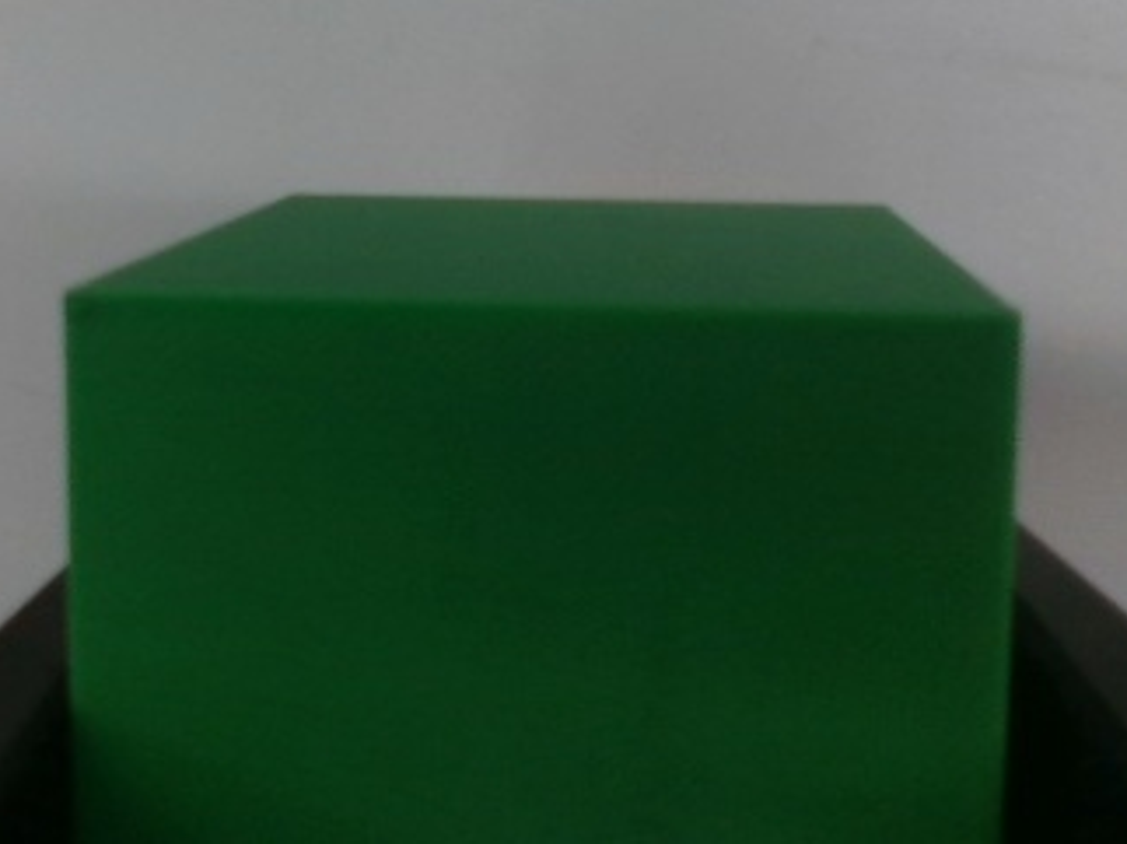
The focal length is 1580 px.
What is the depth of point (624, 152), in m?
0.18
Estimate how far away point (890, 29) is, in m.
0.17
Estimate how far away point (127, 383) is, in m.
0.09
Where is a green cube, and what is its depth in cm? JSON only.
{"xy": [544, 464], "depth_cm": 9.3}
